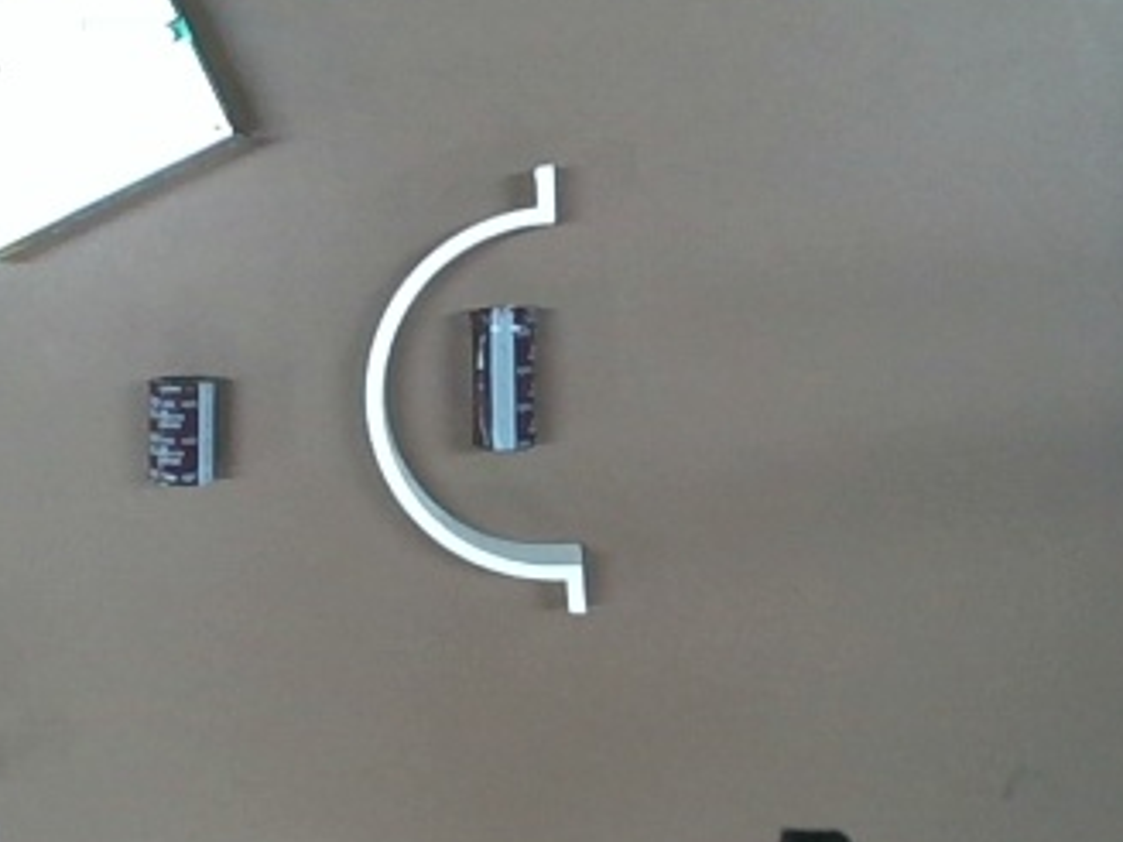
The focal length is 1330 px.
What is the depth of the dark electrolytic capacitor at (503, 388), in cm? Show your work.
Actual span ≈ 6.3 cm
Endpoints: (503, 306), (503, 450)
Apparent span = 450 - 306 = 144 px
Distance from the camera = focal length · actual span / apparent span = 1330 · 6.3 / 144 = 58.2 cm
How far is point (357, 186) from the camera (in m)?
0.60
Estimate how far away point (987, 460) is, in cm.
61.3
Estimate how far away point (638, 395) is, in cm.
61.0
